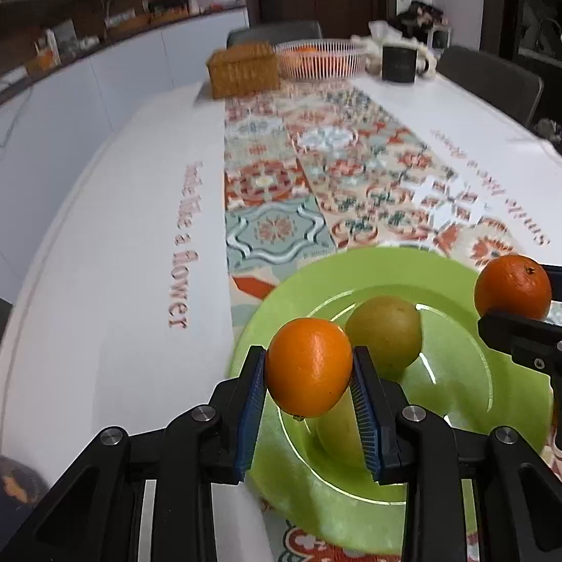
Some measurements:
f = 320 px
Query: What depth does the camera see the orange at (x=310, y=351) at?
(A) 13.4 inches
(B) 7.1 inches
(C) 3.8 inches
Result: C
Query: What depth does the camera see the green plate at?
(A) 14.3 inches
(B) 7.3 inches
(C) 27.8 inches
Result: B
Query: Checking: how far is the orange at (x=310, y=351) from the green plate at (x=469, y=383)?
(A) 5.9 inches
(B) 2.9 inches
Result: A
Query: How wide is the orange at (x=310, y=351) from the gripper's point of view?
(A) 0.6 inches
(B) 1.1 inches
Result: B
